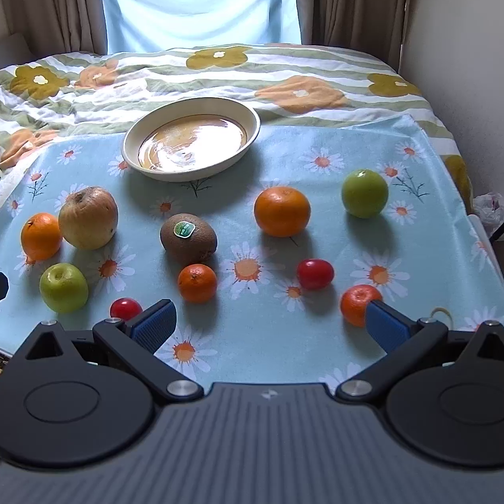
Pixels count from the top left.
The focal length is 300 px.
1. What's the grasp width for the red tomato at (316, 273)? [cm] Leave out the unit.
3
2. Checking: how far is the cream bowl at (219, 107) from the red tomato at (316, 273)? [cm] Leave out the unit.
33
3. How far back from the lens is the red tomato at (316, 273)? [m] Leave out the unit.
0.27
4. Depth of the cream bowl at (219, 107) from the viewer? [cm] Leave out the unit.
45
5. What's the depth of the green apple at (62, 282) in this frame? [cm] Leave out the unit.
23
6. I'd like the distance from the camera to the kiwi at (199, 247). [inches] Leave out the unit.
11
